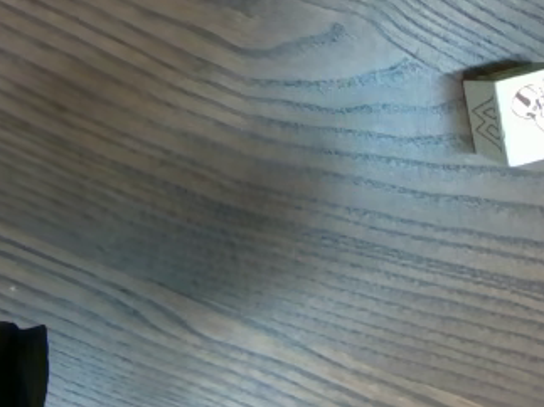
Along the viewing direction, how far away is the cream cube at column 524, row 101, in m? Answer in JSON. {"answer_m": 0.188}
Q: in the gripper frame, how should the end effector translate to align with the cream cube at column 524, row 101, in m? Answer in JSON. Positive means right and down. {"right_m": 0.079, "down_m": -0.008}
